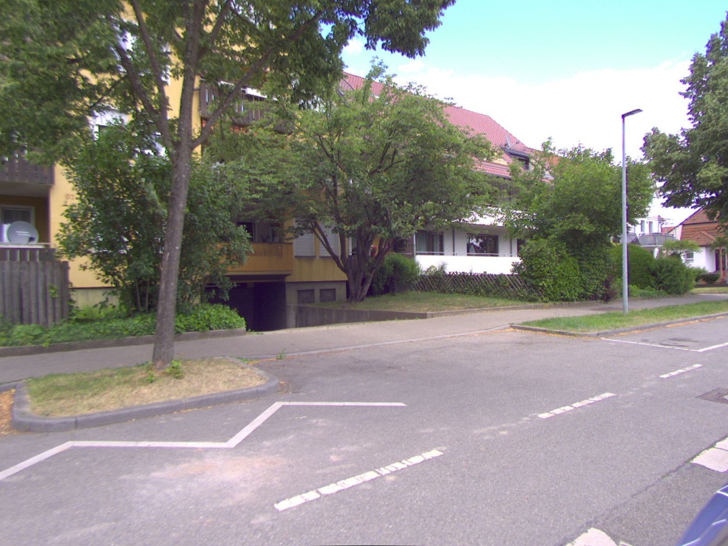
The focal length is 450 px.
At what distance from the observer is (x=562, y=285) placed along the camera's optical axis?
16.7 metres

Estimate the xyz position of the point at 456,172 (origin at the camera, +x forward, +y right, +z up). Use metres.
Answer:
(12.62, 2.60, 2.71)

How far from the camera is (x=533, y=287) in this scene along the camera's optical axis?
1677 centimetres

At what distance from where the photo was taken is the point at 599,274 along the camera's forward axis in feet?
58.1

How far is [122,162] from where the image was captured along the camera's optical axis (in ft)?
28.2

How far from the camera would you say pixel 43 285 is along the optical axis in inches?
335

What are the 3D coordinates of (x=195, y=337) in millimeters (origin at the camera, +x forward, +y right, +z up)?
(9030, -3345, -1229)

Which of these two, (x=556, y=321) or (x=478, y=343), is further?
(x=556, y=321)

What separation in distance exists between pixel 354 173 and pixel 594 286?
11.2 meters

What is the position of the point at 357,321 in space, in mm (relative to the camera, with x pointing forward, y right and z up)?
(13400, -193, -1384)

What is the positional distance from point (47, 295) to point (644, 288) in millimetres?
22999

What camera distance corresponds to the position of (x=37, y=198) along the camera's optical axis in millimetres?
14772

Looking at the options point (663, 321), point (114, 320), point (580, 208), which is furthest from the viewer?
point (580, 208)

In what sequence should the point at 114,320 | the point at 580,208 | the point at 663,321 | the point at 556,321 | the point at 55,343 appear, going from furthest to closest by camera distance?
the point at 580,208 → the point at 663,321 → the point at 556,321 → the point at 114,320 → the point at 55,343

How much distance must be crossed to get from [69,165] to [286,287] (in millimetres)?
10522

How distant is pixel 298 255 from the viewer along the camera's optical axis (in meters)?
18.1

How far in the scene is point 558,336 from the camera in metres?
10.2

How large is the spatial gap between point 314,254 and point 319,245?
404 mm

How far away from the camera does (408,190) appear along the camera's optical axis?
1503 centimetres

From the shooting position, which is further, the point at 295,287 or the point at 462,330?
the point at 295,287

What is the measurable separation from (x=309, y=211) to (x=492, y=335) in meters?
5.75

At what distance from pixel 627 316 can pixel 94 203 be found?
43.9 ft

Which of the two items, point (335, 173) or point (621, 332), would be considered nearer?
point (621, 332)
